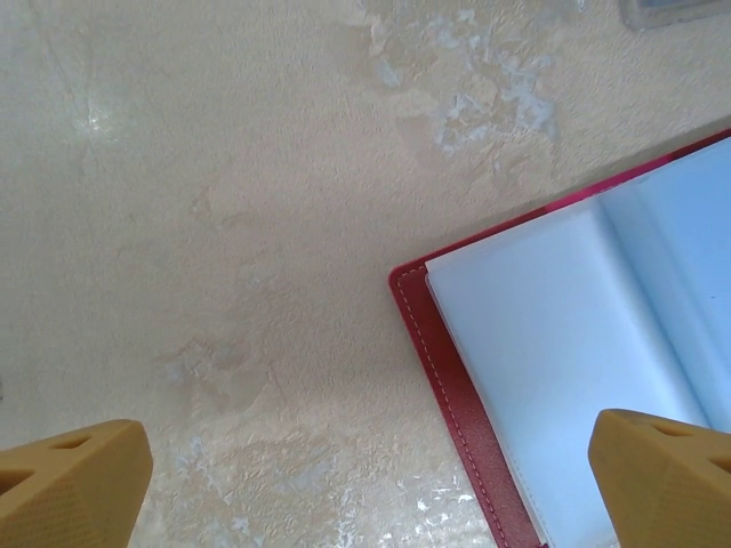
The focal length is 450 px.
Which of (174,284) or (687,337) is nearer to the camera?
(687,337)

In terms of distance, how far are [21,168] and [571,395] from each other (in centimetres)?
22.4

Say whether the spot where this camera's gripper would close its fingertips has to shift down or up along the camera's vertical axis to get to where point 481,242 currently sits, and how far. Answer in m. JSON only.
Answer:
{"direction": "up", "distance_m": 0.044}

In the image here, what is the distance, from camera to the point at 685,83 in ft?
0.488

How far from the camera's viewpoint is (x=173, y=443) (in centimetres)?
16.4

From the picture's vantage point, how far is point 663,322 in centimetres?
14.5

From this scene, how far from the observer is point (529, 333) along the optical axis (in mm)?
151

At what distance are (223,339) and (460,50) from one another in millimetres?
135

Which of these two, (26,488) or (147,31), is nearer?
(26,488)

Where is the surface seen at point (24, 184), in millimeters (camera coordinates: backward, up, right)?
(-176, 35, -134)

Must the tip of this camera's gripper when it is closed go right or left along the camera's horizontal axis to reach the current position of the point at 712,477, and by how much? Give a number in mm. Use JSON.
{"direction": "right", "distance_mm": 49}

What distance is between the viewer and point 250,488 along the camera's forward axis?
0.160 m

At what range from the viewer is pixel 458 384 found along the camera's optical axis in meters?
0.153

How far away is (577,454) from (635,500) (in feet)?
0.243

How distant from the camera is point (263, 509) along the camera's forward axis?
6.26 inches

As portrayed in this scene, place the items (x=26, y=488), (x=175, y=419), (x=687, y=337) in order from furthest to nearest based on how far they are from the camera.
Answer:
(x=175, y=419)
(x=687, y=337)
(x=26, y=488)

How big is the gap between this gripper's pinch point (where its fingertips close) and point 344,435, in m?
0.068

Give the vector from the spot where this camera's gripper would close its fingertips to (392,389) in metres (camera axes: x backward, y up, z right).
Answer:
(-0.062, -0.007, 0.010)

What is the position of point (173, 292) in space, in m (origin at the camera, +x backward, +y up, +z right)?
(-0.166, -0.008, -0.070)

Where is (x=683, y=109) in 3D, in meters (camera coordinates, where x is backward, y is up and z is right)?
(-0.148, 0.055, 0.109)

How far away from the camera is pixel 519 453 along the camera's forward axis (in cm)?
14.9

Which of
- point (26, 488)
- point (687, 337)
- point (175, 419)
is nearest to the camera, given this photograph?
point (26, 488)

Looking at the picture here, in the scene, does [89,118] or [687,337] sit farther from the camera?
[89,118]

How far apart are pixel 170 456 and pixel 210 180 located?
10.3cm

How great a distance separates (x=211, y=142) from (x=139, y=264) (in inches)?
2.12

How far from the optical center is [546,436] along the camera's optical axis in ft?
0.487

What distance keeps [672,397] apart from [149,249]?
0.190 metres
